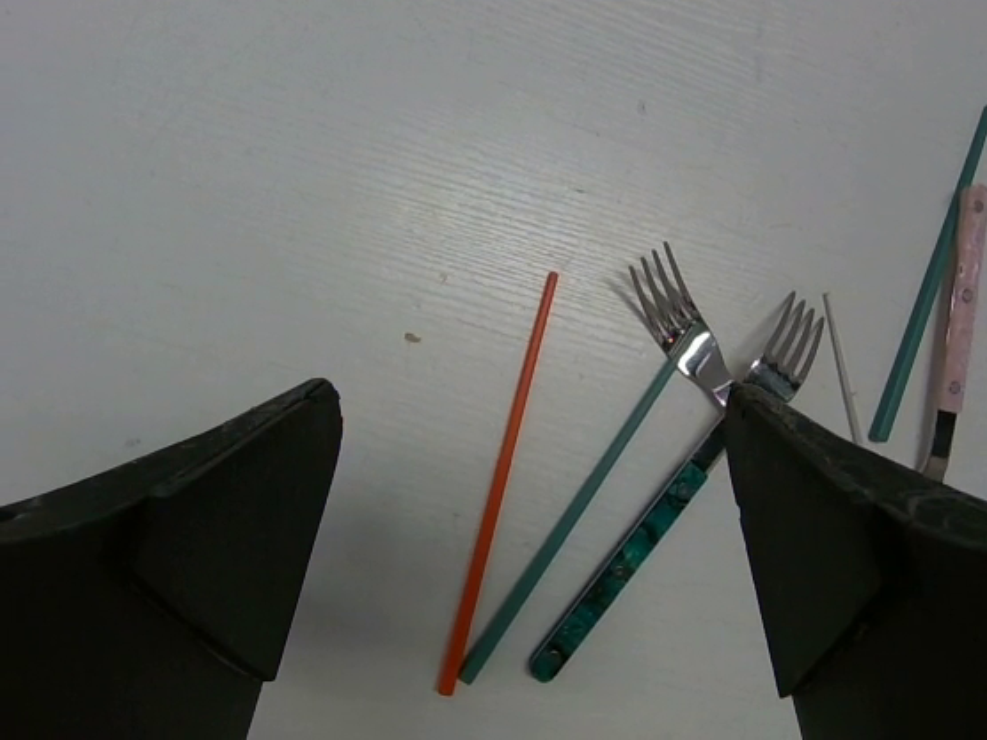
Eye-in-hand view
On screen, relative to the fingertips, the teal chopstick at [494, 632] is lower.
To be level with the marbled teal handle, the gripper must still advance 5.9 centimetres.
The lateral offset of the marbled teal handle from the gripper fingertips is 6.3 centimetres right.
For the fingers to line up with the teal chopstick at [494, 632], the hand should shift 2.1 centimetres left.
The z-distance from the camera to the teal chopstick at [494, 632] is 30.2 centimetres.
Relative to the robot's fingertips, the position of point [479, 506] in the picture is lower.
